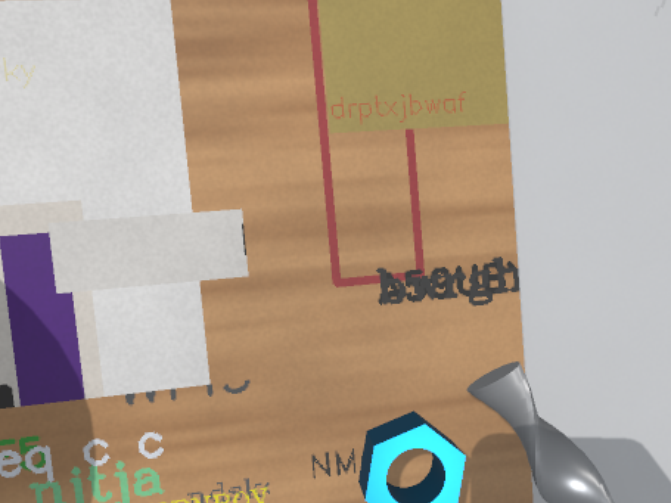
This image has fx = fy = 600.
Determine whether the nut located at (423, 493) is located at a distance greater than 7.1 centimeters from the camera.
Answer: yes
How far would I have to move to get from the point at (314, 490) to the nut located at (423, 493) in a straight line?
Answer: 1.9 centimeters
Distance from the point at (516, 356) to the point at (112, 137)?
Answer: 8.0 centimeters
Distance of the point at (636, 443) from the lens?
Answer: 11.5 centimeters
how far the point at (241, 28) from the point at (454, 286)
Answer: 5.7 centimeters
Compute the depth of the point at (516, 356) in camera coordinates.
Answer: 10.9 centimeters
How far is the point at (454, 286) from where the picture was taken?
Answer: 10.8 centimeters
